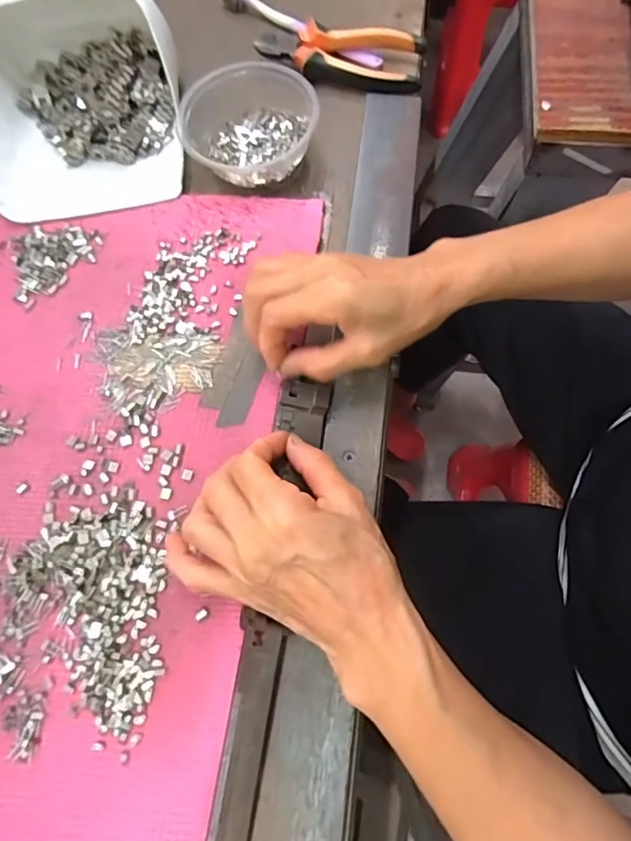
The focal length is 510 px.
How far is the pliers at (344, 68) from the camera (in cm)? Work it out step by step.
Edges: (254, 47), (419, 60)
Physical size across the line of sight ≈ 15.0 cm
Apparent size = √((419 − 254)² + (60 − 47)²) = 166 px
Distance from the camera = focal length × physical size / apparent size = 510 × 15.0 / 166 = 46.1 cm
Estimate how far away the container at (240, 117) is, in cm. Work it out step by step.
Edges: (177, 123), (316, 123)
Physical size across the line of sight ≈ 11.4 cm
Apparent size = 316 − 177 = 139 px
Distance from the camera = focal length × physical size / apparent size = 510 × 11.4 / 139 = 41.8 cm
